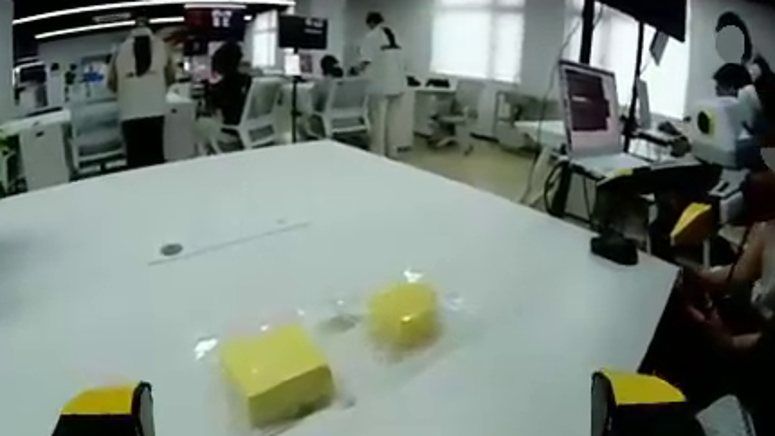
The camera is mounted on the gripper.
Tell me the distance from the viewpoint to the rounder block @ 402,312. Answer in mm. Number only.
395

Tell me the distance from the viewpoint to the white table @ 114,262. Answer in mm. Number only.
500

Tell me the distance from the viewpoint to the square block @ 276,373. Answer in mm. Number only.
295

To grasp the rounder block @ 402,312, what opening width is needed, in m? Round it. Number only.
0.08

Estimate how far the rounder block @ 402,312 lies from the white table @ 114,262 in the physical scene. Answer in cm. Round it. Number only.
45

